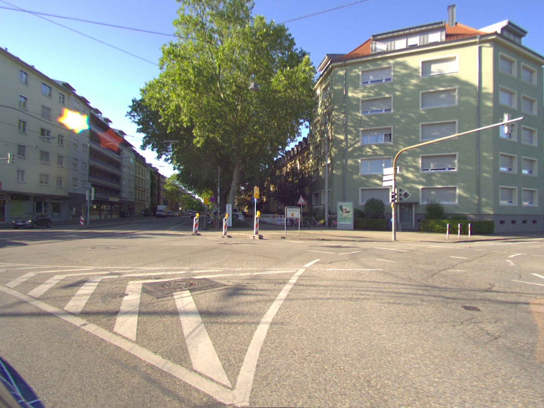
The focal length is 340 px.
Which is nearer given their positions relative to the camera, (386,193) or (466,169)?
(466,169)

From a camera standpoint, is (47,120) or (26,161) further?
(47,120)

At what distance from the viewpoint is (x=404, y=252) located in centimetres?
983

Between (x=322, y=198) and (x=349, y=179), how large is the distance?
5.47m

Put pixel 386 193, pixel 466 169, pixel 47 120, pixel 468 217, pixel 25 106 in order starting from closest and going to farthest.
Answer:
pixel 468 217 → pixel 466 169 → pixel 386 193 → pixel 25 106 → pixel 47 120

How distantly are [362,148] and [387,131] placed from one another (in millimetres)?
2904

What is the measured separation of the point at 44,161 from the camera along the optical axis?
4197 cm

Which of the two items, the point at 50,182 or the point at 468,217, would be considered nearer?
the point at 468,217

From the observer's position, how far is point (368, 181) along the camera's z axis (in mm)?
33283

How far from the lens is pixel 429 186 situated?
103 feet

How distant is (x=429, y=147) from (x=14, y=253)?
31.4 m

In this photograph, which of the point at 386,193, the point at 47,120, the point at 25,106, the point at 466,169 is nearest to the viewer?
the point at 466,169

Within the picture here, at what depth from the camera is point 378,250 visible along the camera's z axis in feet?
32.7

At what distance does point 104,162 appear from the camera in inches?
2446

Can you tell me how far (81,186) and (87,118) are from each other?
34.7 feet

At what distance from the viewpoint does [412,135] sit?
31.7 m

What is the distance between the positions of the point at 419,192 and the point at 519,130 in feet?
35.0

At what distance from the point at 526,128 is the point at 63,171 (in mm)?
54432

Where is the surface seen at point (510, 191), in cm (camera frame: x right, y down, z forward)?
(2183, -106, 3069)

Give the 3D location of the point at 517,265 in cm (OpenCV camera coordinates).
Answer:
(571, 138, 782)

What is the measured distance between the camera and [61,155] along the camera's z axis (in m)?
45.7

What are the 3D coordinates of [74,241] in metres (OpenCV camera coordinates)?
(-6.47, 1.19, 11.22)

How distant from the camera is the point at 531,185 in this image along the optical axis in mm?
31928
